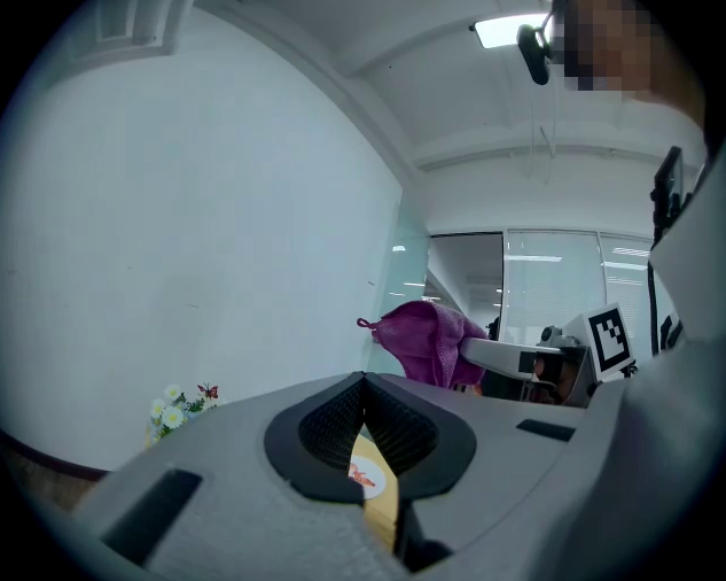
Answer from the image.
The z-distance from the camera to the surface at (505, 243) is 5.1 ft.
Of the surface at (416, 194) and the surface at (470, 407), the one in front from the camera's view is the surface at (470, 407).
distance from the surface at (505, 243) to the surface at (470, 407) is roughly 7.3 ft
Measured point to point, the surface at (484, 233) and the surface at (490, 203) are 1.4 ft apart.
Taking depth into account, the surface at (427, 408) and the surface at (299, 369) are 3.3 ft apart.
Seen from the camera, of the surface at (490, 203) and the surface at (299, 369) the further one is the surface at (490, 203).
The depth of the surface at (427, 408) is 0.2 ft.
